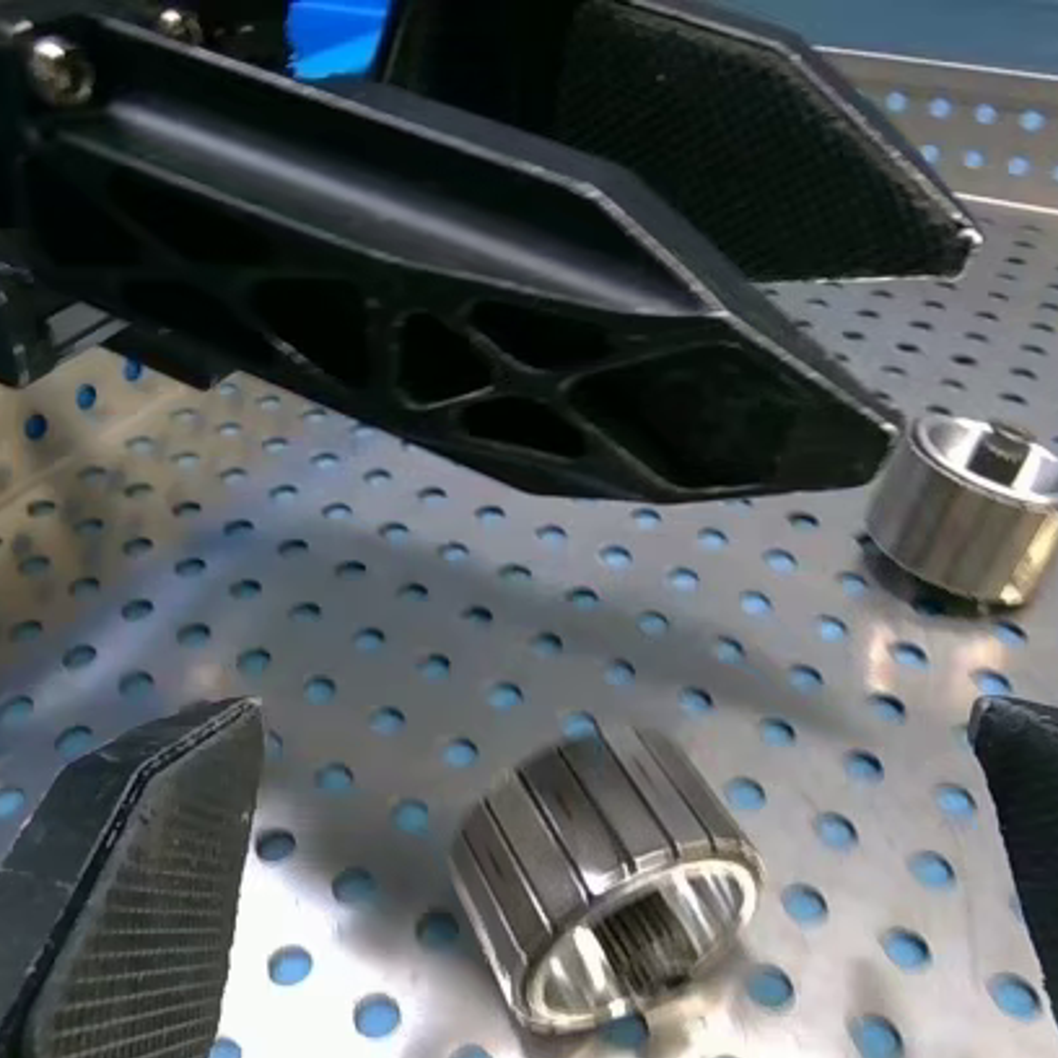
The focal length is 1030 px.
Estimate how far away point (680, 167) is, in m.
0.126
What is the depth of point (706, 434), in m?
0.092
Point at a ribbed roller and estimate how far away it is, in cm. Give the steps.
Location: (605, 877)
Endpoints: (480, 940), (728, 816)
Apparent size = √((728 − 480)² + (940 − 816)²) = 277 px
True size ≈ 3.4 cm
Distance from the camera = focal length × true size / apparent size = 1030 × 3.4 / 277 = 12.6 cm
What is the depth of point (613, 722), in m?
0.184
